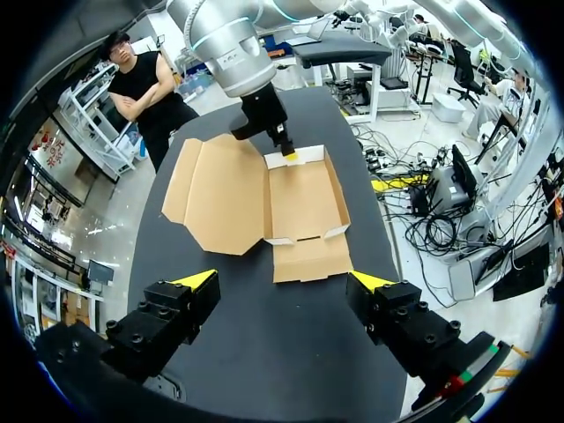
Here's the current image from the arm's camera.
Depth of the box near (265,198) from the viewer (millimetres)? -> Estimated at 373 mm.
Depth of pixel (368,107) from the viewer (millimetres)? -> Estimated at 1507 mm.
Depth of pixel (129,272) from the viewer (millimetres)? -> Estimated at 1343 mm.
